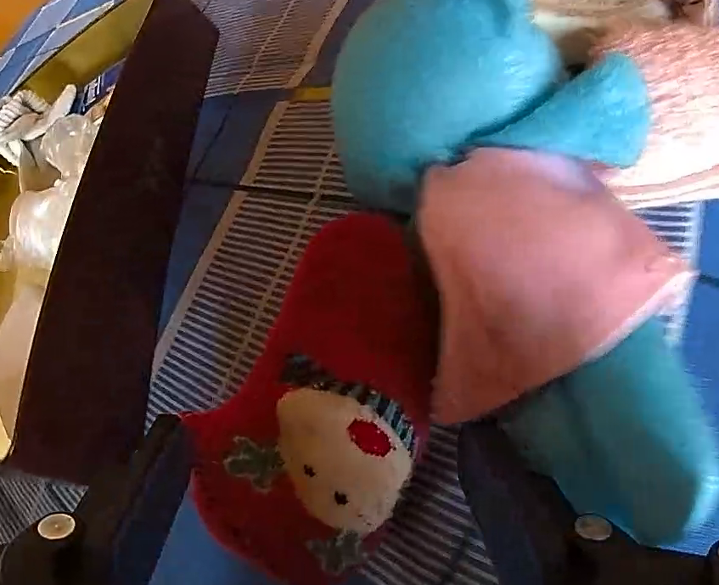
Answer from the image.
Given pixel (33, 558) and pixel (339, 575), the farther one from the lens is pixel (339, 575).
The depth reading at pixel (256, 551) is 11.5 centimetres.
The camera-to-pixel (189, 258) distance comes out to 20.1 centimetres.
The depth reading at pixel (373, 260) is 12.4 centimetres.
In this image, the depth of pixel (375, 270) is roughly 12.3 centimetres.
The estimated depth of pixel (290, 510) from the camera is 11.5 centimetres.
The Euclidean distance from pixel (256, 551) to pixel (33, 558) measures 6.4 centimetres.
